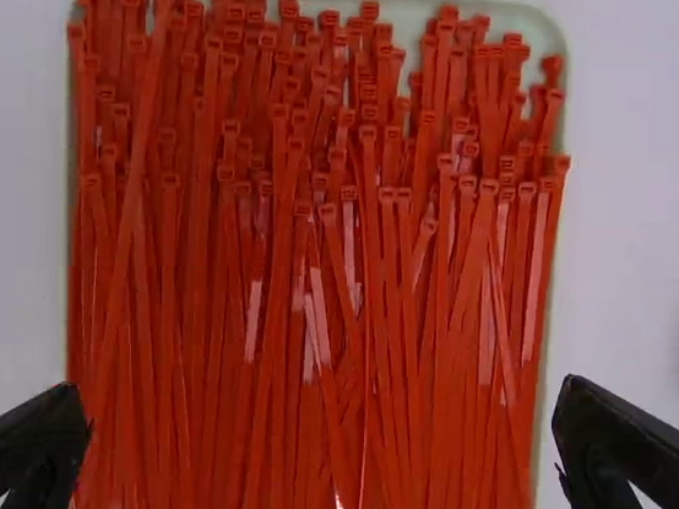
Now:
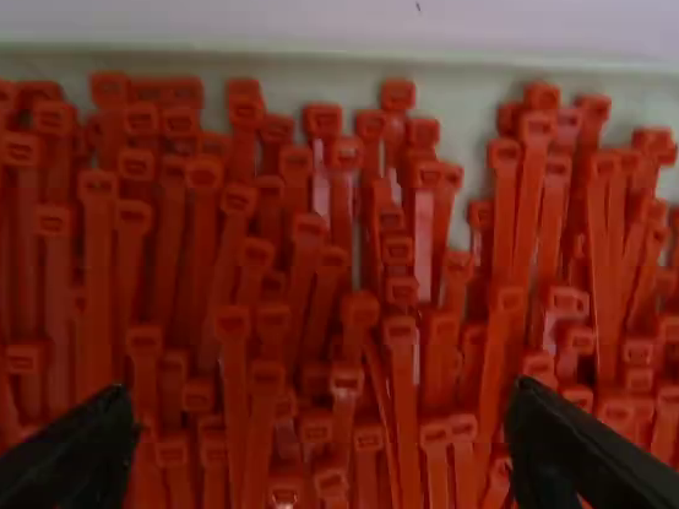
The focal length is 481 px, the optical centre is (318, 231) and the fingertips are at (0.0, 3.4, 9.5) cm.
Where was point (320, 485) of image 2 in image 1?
[321, 212]
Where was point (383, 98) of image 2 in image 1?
[362, 11]
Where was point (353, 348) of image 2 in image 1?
[342, 138]
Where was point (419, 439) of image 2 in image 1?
[378, 195]
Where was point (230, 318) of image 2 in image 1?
[278, 110]
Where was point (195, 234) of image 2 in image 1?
[260, 73]
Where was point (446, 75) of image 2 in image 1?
[398, 0]
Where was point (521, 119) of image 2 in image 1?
[437, 25]
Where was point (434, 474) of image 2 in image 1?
[386, 217]
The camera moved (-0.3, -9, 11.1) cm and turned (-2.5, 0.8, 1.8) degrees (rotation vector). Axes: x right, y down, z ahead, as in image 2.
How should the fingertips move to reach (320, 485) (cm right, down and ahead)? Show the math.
Match in image 1: (321, 212)
Lens distortion: small
With the camera's turn undone = (321, 212) rotated by (2.5, -0.8, -1.8) degrees = (313, 191)
Parallax in y = 191 - 485 = -294 px
Pixels from centre = 191 - 231 = -40 px
Depth = (focal length * move down - pixels from centre * move ahead) / parallax = (481 * (-9) - (-40) * 11.1) / (-294) = (-4329 - (-444)) / (-294) = -3885 / (-294) = 13.2 cm
Right of the camera = (x - centre x) * depth / focal length = (320 - 318) * 13.2 / 481 = 0.1 cm
Down from the camera = (y - centre y) * depth / focal length = (485 - 231) * 13.2 / 481 = 7.0 cm
Offset = (right, down, depth) - fingertips = (0.1, 7.0, 13.2) - (0.0, 3.4, 9.5) = (0.1, 3.6, 3.7) cm
Would the fingertips close on that exact spot? no
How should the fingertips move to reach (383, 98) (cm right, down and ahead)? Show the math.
Match in image 1: (362, 11)
Lens distortion: small
With the camera's turn undone = (362, 11) rotated by (2.5, -0.8, -1.8) degrees = (349, -16)
Parallax in y = -16 - 98 = -114 px
Pixels from centre = -16 - 231 = -247 px
Depth = (focal length * move down - pixels from centre * move ahead) / parallax = (481 * (-9) - (-247) * 11.1) / (-114) = (-4329 - (-2741.7)) / (-114) = -1587.3 / (-114) = 13.9 cm
Right of the camera = (x - centre x) * depth / focal length = (383 - 318) * 13.9 / 481 = 1.9 cm
Down from the camera = (y - centre y) * depth / focal length = (98 - 231) * 13.9 / 481 = -3.8 cm
Offset = (right, down, depth) - fingertips = (1.9, -3.8, 13.9) - (0.0, 3.4, 9.5) = (1.9, -7.2, 4.4) cm
Would the fingertips close on that exact spot? no
